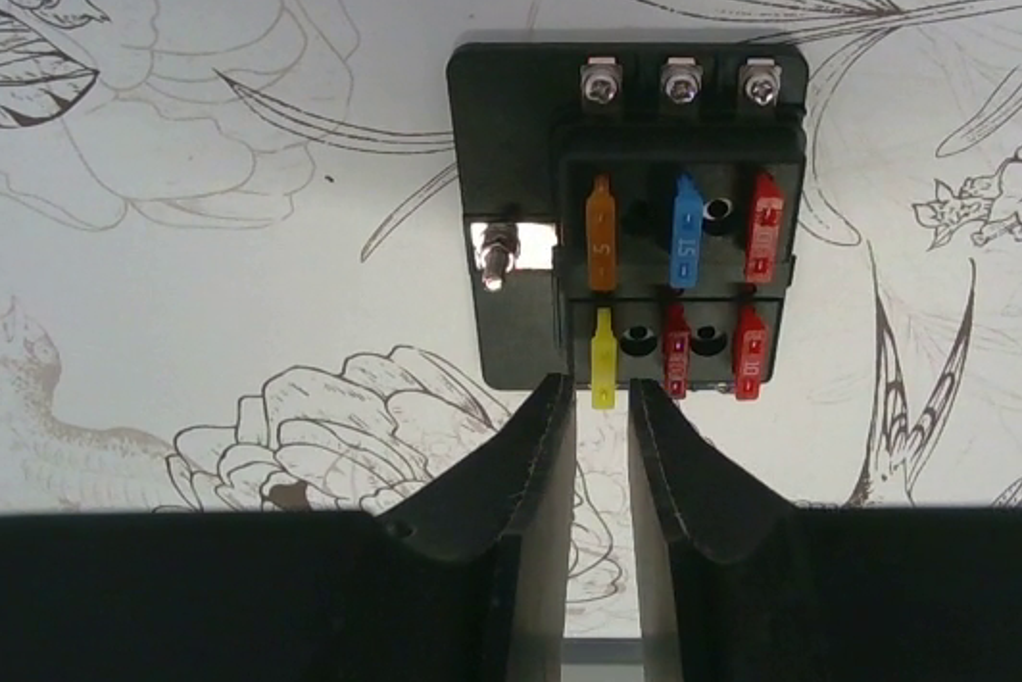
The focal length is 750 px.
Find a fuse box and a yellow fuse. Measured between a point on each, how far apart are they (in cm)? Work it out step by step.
Fuse box: at (631, 173), depth: about 14.0 cm
Yellow fuse: at (604, 341), depth: about 15.5 cm
Gap in the image plane: about 3.2 cm
Depth gap = 15.5 - 14.0 = 1.5 cm
Total distance = sqrt(gap in the image plane^2 + depth gap^2) = sqrt(3.2^2 + 1.5^2) = 3.5 cm
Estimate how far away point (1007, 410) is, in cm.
20.2
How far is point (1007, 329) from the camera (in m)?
0.187
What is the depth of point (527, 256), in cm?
16.9
